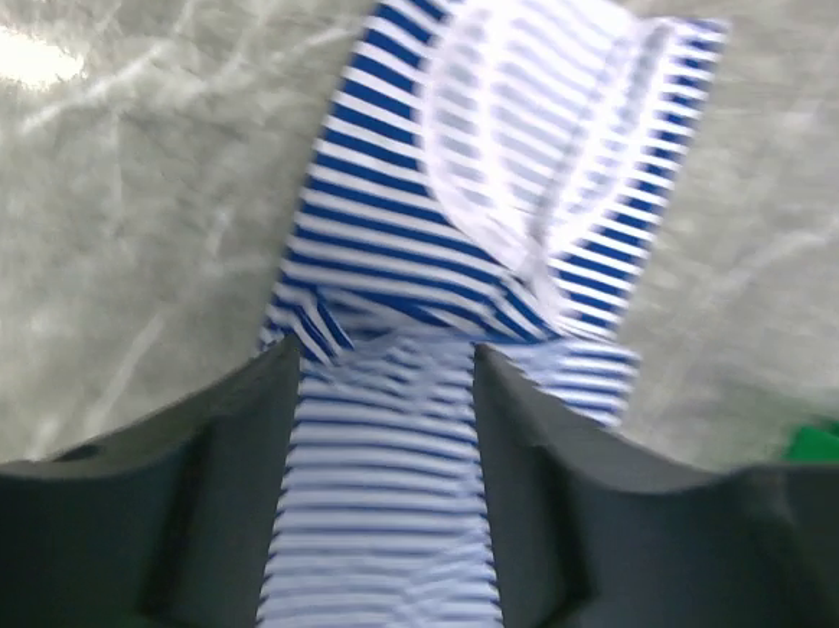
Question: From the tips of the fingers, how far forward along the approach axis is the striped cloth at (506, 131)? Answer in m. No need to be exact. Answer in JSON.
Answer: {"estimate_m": 0.14}

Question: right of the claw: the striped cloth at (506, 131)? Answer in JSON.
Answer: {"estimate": true}

